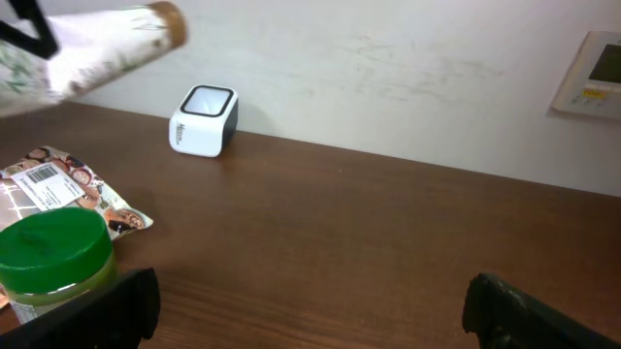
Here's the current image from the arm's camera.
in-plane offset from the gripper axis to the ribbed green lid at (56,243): 17.5 cm to the left, then 6.3 cm down
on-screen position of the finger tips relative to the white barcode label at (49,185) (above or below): below
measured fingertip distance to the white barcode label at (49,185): 37.0 cm
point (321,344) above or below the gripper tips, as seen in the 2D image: below
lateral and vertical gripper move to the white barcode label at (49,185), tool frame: 28.1 cm to the left, then 8.1 cm down
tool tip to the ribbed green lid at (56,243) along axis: 10.4 cm
